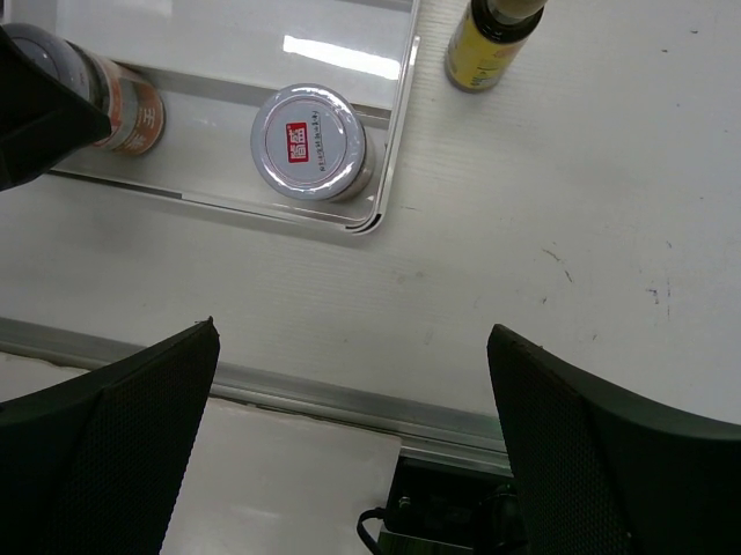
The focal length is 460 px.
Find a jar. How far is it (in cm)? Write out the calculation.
Pixel: (313, 149)
Endpoints: (313, 84), (313, 200)
Span in the image = 200 − 84 = 116 px
True span ≈ 6.1 cm
Distance = focal length × true span / span in the image = 460 × 6.1 / 116 = 24.2 cm
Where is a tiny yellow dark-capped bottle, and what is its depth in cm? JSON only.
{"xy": [494, 28], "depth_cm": 22.3}
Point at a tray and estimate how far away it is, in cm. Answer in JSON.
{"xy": [217, 57], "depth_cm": 33.2}
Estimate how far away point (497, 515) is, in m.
0.355
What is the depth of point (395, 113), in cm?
30.0
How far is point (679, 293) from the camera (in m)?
0.349
